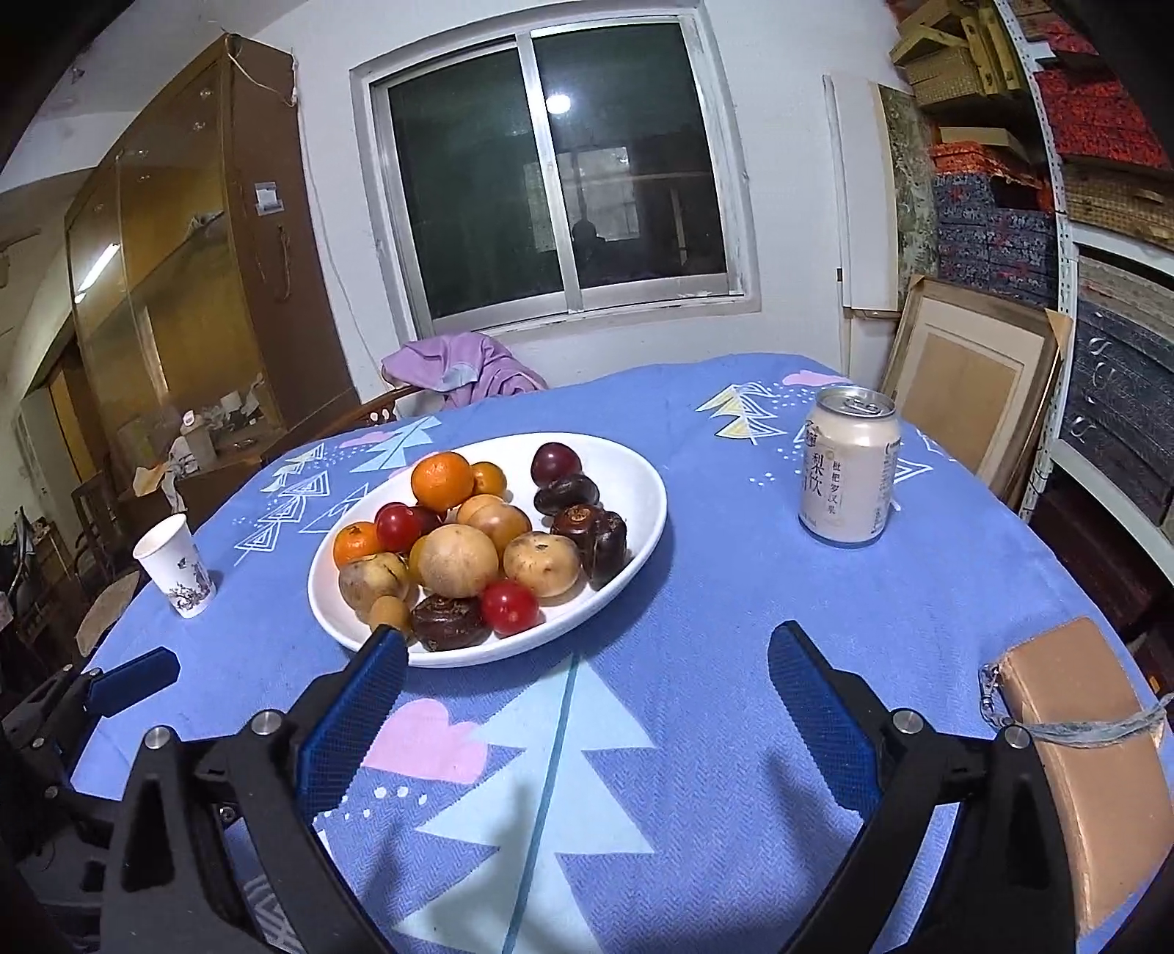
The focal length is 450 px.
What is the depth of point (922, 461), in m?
0.311
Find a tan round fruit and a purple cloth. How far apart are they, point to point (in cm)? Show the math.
Tan round fruit: pixel (458, 558), depth ~ 23.4 cm
Purple cloth: pixel (467, 365), depth ~ 109.3 cm
Offset in the image plane ~ 44.8 cm
Depth offset = 109.3 - 23.4 = 85.9 cm
Straight-line distance = sqrt(offset in the image plane**2 + depth offset**2) = sqrt(44.8**2 + 85.9**2) = 96.9 cm
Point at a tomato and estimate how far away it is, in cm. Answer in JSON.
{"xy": [507, 604], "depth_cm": 22.7}
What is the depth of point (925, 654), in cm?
17.7
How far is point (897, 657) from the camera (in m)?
0.182
